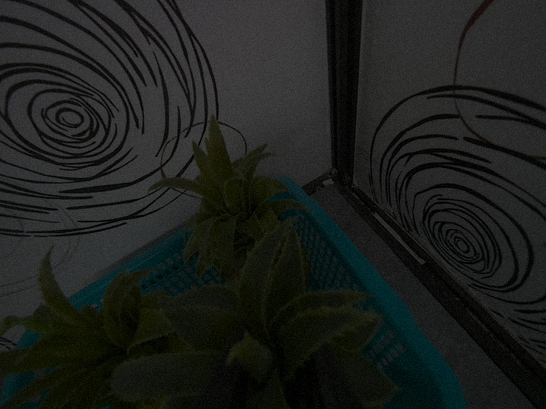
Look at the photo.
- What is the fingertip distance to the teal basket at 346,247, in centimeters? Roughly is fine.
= 14
